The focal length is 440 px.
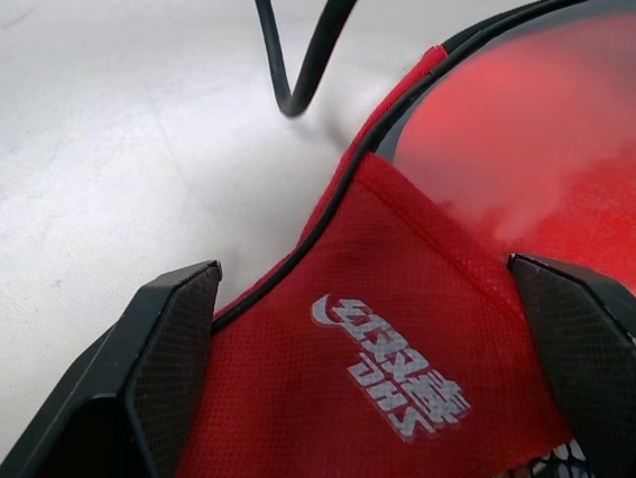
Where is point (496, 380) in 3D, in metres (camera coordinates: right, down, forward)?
(0.036, 0.028, 0.088)

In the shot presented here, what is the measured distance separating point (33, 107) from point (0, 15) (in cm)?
6.3

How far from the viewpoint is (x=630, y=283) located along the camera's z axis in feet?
0.336

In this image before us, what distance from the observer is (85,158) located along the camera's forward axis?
144 millimetres

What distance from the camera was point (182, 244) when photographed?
0.126 metres

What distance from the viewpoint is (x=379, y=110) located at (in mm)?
123

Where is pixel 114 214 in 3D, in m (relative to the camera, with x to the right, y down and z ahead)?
(-0.061, -0.007, 0.132)

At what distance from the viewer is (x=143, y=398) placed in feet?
0.205

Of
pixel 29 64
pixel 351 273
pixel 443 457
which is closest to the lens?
pixel 443 457

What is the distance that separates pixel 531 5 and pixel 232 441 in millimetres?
144

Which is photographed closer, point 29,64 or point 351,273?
point 351,273

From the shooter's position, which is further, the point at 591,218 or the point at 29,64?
the point at 29,64

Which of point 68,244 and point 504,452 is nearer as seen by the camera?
point 504,452

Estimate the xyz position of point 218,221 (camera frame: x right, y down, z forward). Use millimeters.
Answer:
(-29, -5, 129)

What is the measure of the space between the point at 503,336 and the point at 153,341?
0.228 feet

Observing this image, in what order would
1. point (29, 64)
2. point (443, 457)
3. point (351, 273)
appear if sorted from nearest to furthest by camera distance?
point (443, 457)
point (351, 273)
point (29, 64)

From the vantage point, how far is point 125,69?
0.543ft

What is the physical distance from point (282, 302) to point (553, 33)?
11.3 cm

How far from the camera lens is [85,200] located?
5.34 inches

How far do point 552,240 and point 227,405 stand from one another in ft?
0.278

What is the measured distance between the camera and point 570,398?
0.077 meters

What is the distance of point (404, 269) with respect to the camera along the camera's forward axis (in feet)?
0.334

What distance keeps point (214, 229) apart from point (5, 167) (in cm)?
7.8
